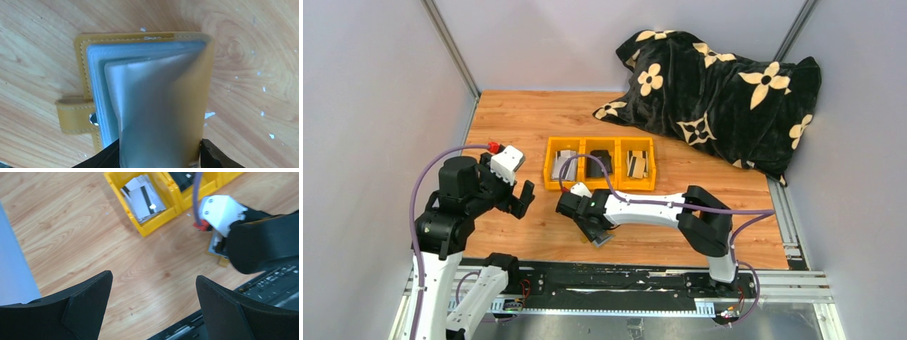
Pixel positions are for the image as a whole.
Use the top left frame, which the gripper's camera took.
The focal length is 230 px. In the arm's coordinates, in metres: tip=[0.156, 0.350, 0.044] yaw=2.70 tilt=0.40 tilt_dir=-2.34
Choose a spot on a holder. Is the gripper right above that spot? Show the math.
Holder: at (151, 121)
Where the gripper would land: (164, 144)
Offset right in the image ≈ -0.008 m
Offset up in the image ≈ 0.023 m
Image right, in the arm's axes = (cos(yaw), sin(yaw)) = (cos(2.70), sin(2.70)) = (-0.904, 0.427)
Image up, in the arm's axes = (-sin(yaw), cos(yaw)) = (-0.427, -0.904)
Move = offset right × image right + offset up × image up = -0.008 × (-0.904, 0.427) + 0.023 × (-0.427, -0.904) = (-0.003, -0.024) m
New position = tip + move = (0.156, 0.350) + (-0.003, -0.024) = (0.153, 0.326) m
Distance to move = √((-0.003)² + (-0.024)²) = 0.024 m
Lined up (within 0.02 m)? 0.024 ≥ 0.02, so no
